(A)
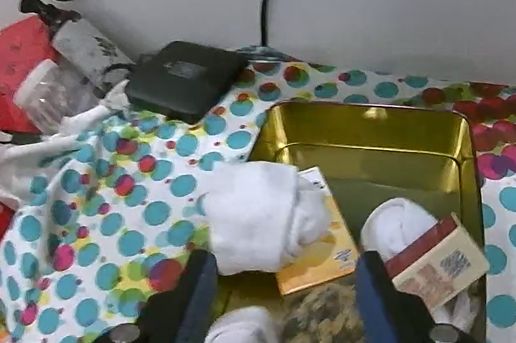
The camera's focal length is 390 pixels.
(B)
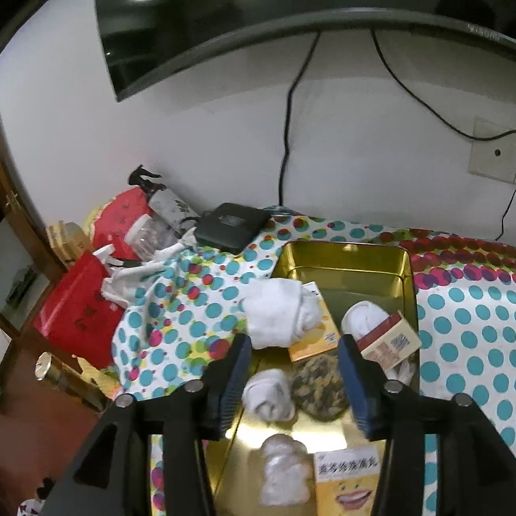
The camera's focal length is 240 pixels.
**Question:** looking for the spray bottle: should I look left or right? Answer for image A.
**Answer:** left

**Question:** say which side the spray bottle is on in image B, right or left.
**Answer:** left

